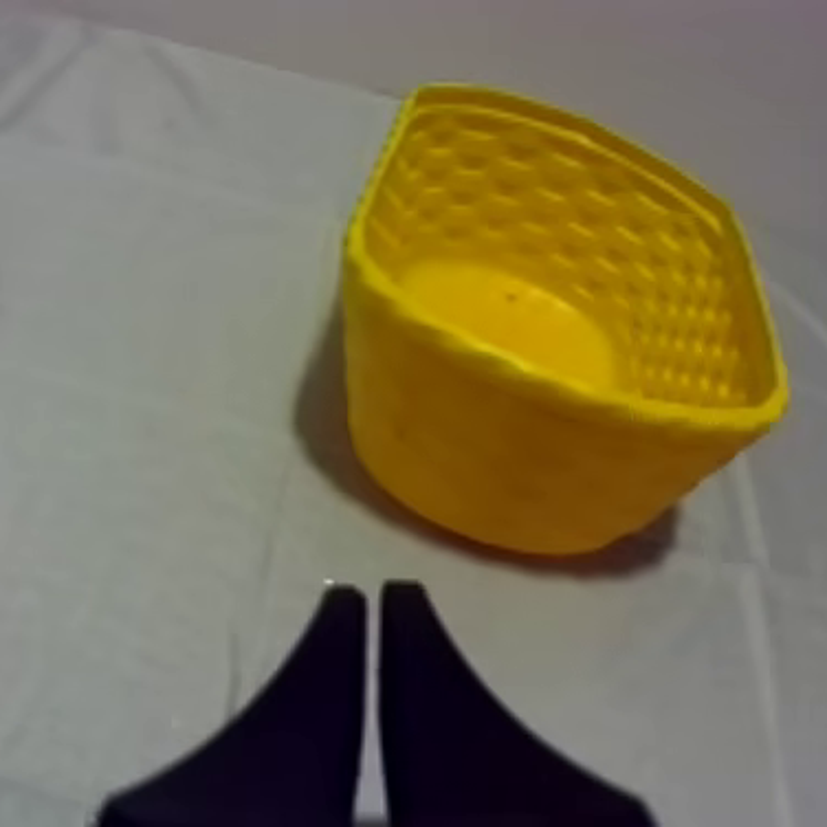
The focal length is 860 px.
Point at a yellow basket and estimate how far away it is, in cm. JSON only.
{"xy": [605, 414], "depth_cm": 27.1}
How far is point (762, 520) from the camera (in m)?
0.41
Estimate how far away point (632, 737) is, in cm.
30.4
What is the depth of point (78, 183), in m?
0.43
